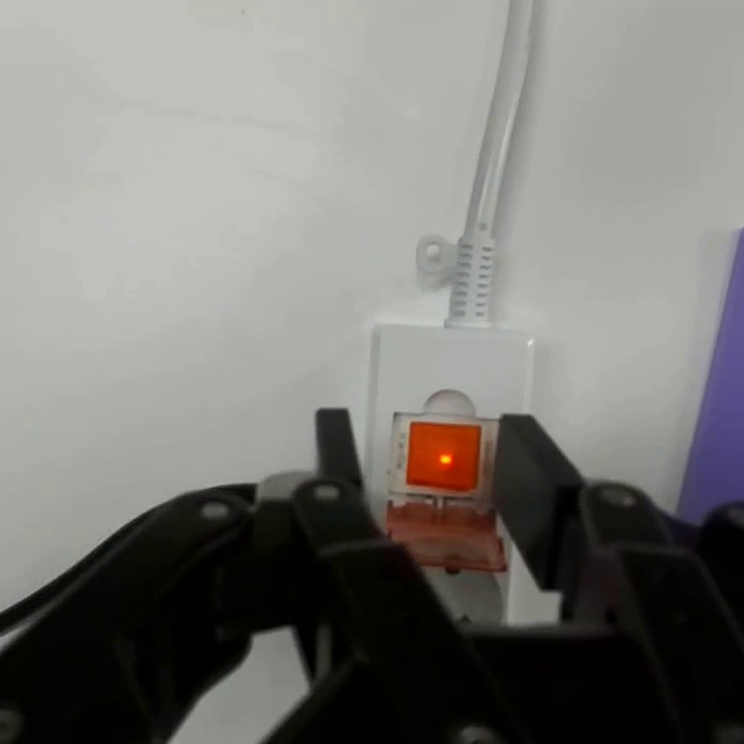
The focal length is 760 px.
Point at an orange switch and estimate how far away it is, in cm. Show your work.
Pixel: (440, 445)
Endpoints: (407, 454), (479, 459)
Apparent span = sqrt((479 - 407)^2 + (459 - 454)^2) = 72 px
Physical span ≈ 2.1 cm
Depth = focal length * physical span / apparent span = 760 * 2.1 / 72 = 22.2 cm
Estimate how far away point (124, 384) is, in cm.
28.0
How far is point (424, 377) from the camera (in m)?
0.233
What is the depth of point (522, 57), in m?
0.255
